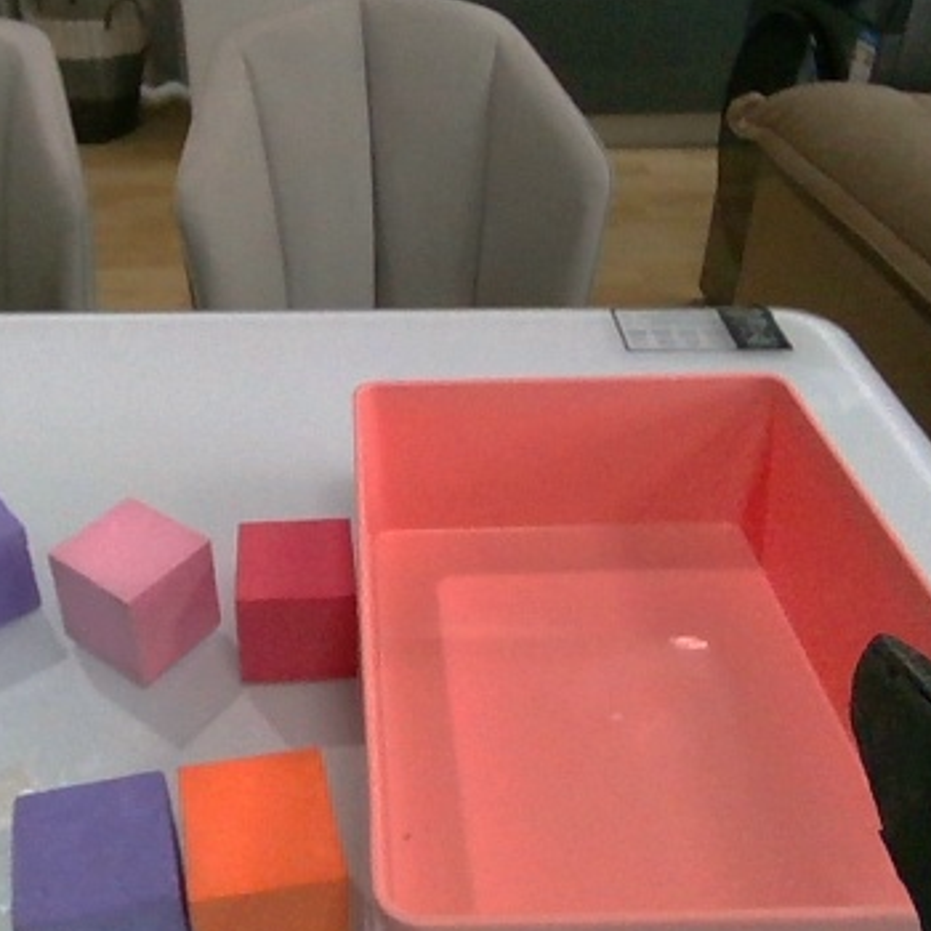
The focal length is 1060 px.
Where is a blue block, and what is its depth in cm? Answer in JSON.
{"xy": [99, 887], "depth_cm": 39.2}
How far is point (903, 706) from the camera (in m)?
0.09
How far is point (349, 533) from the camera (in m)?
0.56
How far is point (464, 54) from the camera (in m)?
1.11
